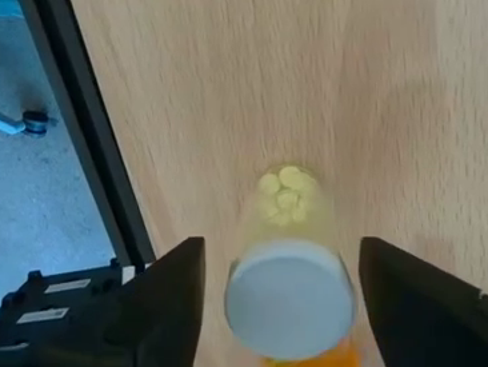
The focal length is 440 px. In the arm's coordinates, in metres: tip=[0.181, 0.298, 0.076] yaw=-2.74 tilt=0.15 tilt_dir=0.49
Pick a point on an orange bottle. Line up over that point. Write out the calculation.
Orange bottle: pixel (290, 299)
Where the gripper would land: (290, 252)
Gap right in the picture ~ 0.001 m
Gap up in the picture ~ 0.005 m (as if seen from straight overhead; perspective puts the point's pixel below the landing spot)
Picture right, in the arm's axes = (cos(yaw), sin(yaw)) = (cos(-2.74), sin(-2.74)) = (-0.920, -0.391)
Picture up, in the arm's axes = (-sin(yaw), cos(yaw)) = (0.391, -0.920)
Move = gap right * picture right + gap up * picture up = 0.001 * (-0.920, -0.391) + 0.005 * (0.391, -0.920) = (0.001, -0.005) m
Target = tip + move = (0.181, 0.298) + (0.001, -0.005) = (0.182, 0.293) m
Distance to move = sqrt(0.001**2 + (-0.005)**2) = 0.005 m
Lined up before moving (within 0.02 m)? 0.005 < 0.02, so yes
